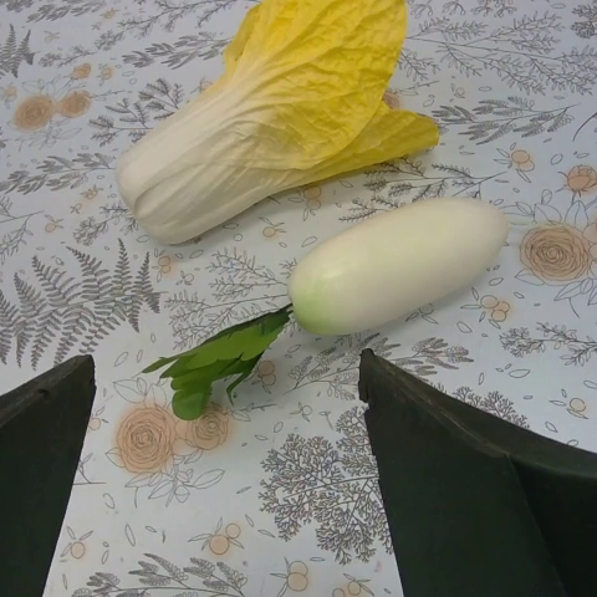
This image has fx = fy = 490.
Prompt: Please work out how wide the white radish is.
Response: 2.3 inches

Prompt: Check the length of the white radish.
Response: 5.0 inches

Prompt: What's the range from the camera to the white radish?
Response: 10.3 inches

